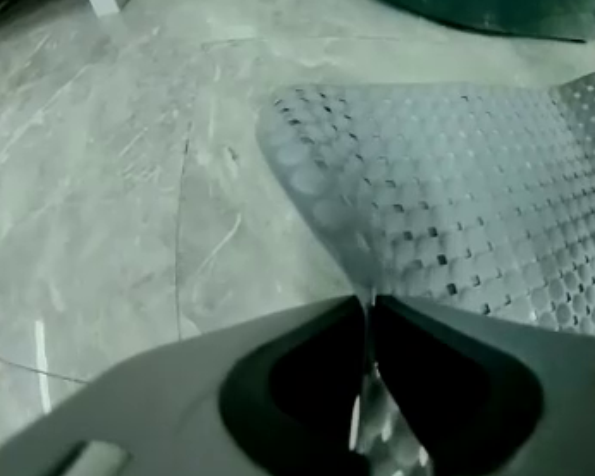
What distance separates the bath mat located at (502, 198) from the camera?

Close to 21.7 cm.

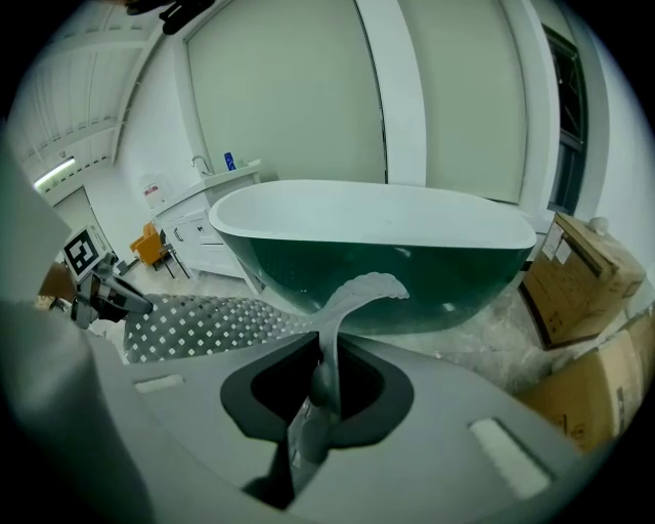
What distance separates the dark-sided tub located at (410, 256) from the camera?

Close to 29.3 cm.

